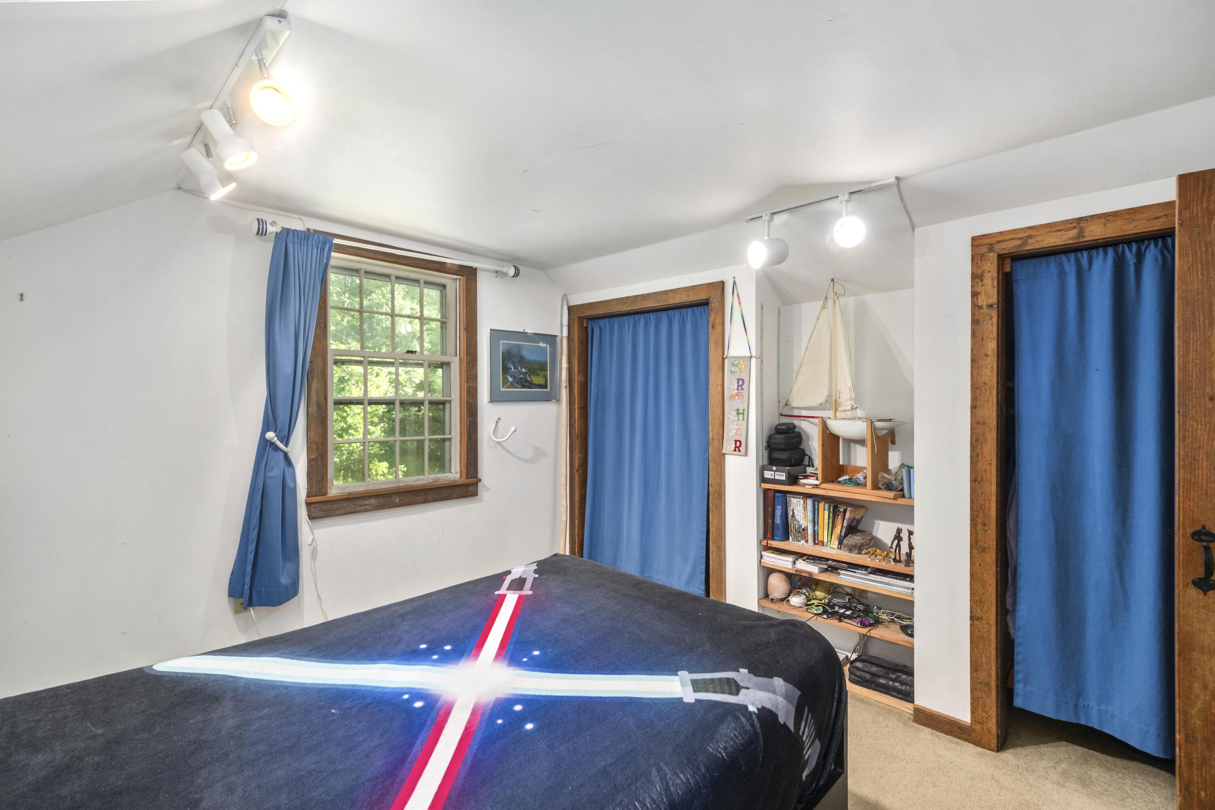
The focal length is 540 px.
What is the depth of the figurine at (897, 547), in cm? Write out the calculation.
Opposite edges: (897, 528), (897, 563)
Real size ~ 14.7 cm
Size in the image = 563 - 528 = 35 px
Depth = focal length * real size / size in the image = 540 * 14.7 / 35 = 226.8 cm
